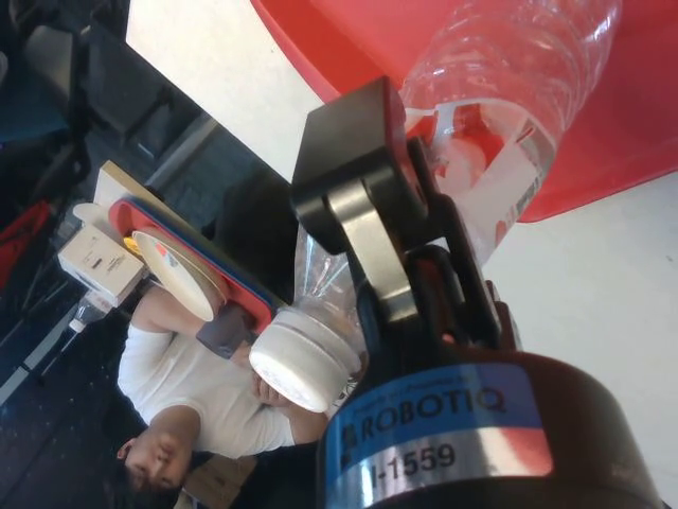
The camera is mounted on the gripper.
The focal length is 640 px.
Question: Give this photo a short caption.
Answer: Robot gripper at a clear plastic bottle

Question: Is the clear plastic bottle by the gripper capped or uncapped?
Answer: The bottle is capped.

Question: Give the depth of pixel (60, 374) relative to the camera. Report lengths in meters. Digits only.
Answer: 3.71

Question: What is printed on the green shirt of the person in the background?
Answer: The shirt is white, not green, and no print is visible.

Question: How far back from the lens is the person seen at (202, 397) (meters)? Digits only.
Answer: 1.78

